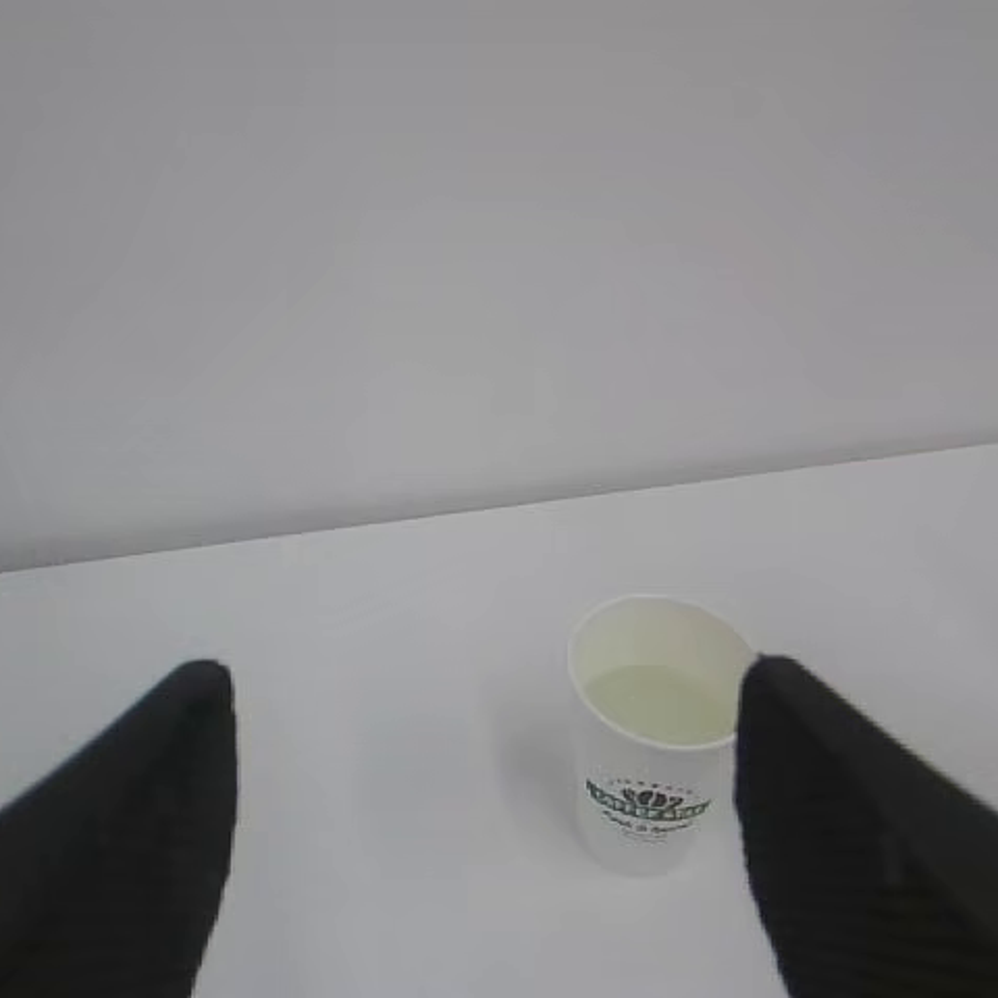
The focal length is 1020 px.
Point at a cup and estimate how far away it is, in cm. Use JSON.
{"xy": [660, 666], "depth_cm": 48.7}
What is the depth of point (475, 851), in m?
0.49
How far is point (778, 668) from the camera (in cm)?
10.9
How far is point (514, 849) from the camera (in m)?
0.49
